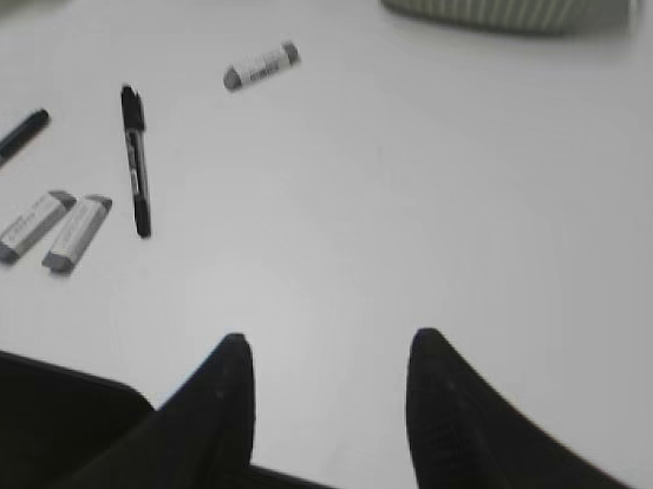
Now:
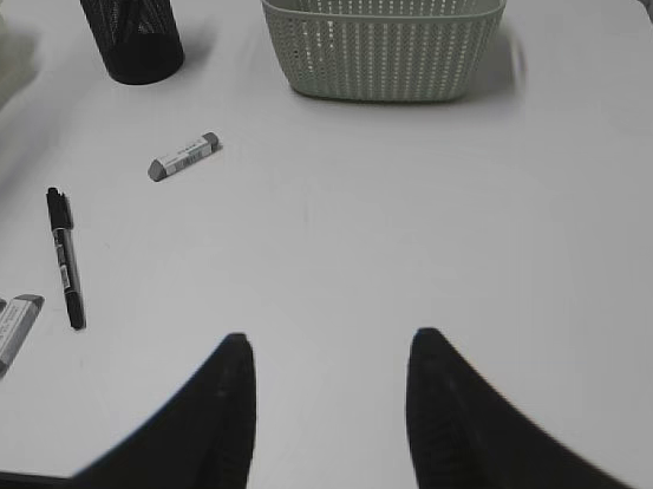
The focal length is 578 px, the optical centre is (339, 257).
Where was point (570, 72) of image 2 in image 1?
out of view
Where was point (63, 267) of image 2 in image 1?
[133, 172]
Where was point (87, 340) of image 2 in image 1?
[152, 250]
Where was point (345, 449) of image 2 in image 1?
[394, 396]
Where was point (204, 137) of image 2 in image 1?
[283, 47]
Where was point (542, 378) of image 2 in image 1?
[608, 355]
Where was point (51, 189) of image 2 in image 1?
[126, 88]
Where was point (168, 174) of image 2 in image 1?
[243, 84]
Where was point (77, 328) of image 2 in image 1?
[143, 236]
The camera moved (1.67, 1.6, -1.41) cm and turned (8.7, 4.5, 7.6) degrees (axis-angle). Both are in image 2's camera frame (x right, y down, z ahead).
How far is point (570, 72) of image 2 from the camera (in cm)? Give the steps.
In image 1: out of view, so can't triangulate
Depth by eye ≈ 56.0 cm
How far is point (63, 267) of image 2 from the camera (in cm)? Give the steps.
In image 1: (133, 172)
Lens distortion: small
Corrected for the turn = (133, 172) rotated by (-8.7, -4.5, -7.6) degrees = (78, 291)
Disparity in y = 291 - 267 = 24 px
Pixels from centre = 291 - 257 = 34 px
Depth = (focal length · move down - pixels from centre · move ahead) / disparity = (578 · 1.6 - 34 · (-1.41)) / 24 = (924.8 - (-47.94)) / 24 = 972.74 / 24 = 40.5 cm
